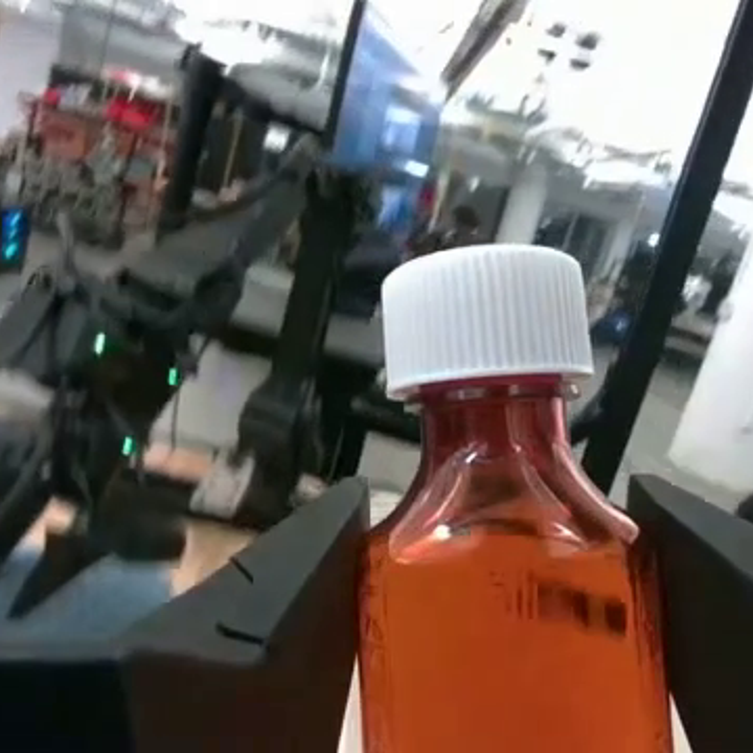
how much distance between gripper fingers and the red bottle located at x=513, y=607
[A] 1.5 cm
[B] 3.0 cm
=> B
I need to line up with the white cap located at x=486, y=314. How far sideways?
=> 0.4 cm to the left
Homework: in the wrist camera image, how far above or below the gripper axis is the white cap located at x=486, y=314?
[A] 3.3 cm up
[B] 3.3 cm down
=> A
